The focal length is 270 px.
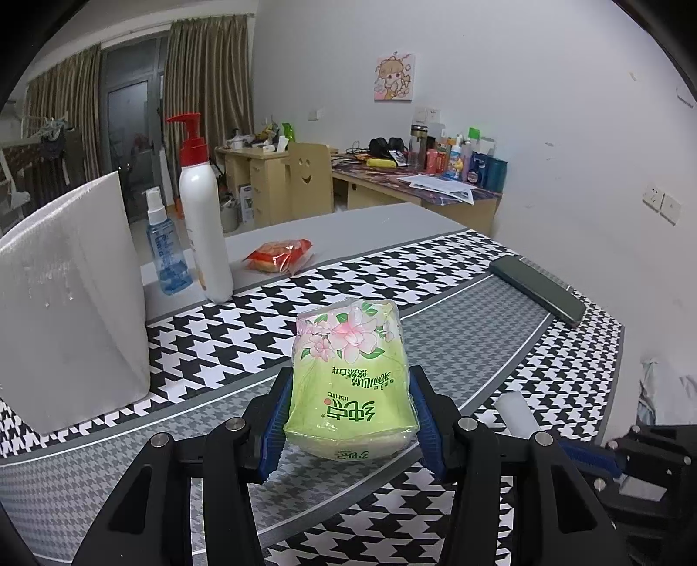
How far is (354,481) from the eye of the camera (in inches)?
5.51

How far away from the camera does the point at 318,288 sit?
300 millimetres

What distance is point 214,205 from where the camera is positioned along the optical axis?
0.217 m

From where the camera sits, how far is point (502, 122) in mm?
811

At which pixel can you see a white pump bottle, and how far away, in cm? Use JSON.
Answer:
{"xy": [204, 226], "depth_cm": 21.7}

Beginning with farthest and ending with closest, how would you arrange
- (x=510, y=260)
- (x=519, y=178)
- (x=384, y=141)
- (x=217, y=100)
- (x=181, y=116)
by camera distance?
1. (x=217, y=100)
2. (x=384, y=141)
3. (x=519, y=178)
4. (x=510, y=260)
5. (x=181, y=116)

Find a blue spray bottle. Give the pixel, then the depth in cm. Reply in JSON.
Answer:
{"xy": [166, 247], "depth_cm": 25.2}

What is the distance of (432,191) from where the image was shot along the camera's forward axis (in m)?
0.737

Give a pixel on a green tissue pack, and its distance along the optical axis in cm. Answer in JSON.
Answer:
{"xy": [350, 383], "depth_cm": 11.0}

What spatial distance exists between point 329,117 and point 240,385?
6.830 ft

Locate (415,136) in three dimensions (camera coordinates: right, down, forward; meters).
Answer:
(0.288, -0.740, 1.005)

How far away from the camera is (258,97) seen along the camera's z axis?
2485mm

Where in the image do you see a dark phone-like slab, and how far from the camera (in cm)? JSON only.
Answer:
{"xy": [537, 287], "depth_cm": 31.2}

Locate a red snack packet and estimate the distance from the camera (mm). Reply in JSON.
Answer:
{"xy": [278, 254], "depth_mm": 312}

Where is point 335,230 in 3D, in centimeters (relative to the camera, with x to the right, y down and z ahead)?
(-2.6, -12.1, 43.6)

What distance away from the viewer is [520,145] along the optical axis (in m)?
0.799

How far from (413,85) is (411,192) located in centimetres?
91.8

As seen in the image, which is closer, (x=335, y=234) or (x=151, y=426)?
(x=151, y=426)

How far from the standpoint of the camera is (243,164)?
2094mm

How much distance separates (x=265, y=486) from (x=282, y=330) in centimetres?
14.3

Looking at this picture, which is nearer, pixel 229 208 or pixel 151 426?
pixel 151 426

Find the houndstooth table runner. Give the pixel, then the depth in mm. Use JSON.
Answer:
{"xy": [458, 279], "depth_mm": 337}

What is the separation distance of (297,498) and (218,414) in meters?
0.084
